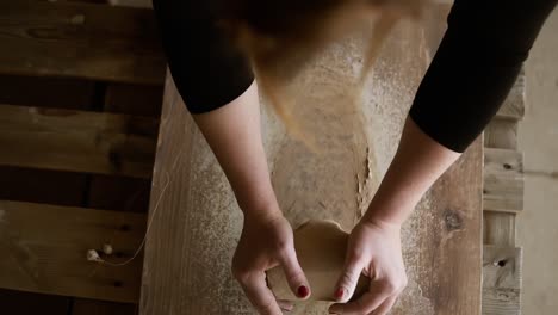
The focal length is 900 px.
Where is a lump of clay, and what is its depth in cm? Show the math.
Pixel: (317, 261)
Opposite edges: (287, 300), (341, 229)
Apparent span = √((341 - 287)² + (300 - 229)²) = 89 px
Real span ≈ 12.2 cm
Depth = focal length × real span / apparent span = 900 × 12.2 / 89 = 123.4 cm
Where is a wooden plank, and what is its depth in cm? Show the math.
Pixel: (503, 180)
Opposite edges: (502, 149), (504, 211)
Apparent span = √((504 - 502)² + (211 - 149)²) = 62 px
Real span ≈ 10.4 cm
Depth = focal length × real span / apparent span = 900 × 10.4 / 62 = 151.0 cm
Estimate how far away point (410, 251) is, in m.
1.359
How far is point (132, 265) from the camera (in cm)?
146.4
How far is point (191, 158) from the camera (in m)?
1.413
